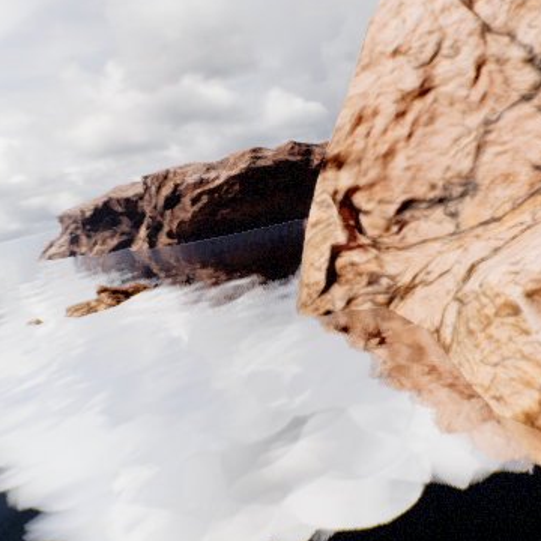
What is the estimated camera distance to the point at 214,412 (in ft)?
80.9

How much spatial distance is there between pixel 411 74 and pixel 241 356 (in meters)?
29.3

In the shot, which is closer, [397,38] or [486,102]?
[486,102]

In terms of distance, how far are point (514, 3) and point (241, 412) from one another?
37153 millimetres

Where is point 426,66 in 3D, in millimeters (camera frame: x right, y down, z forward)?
(13952, -18240, 40740)

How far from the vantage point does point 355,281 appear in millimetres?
35526

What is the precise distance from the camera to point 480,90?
3740 centimetres

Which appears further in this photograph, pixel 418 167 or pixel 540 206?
pixel 418 167

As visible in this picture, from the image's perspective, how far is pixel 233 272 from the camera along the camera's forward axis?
57.9 m

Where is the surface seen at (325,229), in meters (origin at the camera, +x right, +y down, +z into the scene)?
(4.63, -3.49, 39.35)

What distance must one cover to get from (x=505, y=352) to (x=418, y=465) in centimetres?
562

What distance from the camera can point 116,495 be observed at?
65.8 feet

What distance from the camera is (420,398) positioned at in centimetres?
2091

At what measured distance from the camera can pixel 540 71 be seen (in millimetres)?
34237

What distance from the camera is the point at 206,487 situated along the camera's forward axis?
1894 centimetres

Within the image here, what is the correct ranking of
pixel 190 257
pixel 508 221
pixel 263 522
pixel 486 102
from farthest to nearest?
1. pixel 190 257
2. pixel 486 102
3. pixel 508 221
4. pixel 263 522

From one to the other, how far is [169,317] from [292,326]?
14.9 metres

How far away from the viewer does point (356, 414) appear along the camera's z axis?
21.1m

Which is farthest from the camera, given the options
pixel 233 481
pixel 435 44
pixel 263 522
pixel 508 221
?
pixel 435 44

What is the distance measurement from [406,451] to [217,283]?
126 ft

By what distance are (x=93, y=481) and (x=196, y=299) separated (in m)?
28.2

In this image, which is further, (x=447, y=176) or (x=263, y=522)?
(x=447, y=176)

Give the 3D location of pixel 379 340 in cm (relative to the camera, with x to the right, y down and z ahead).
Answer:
(644, 402, 2809)
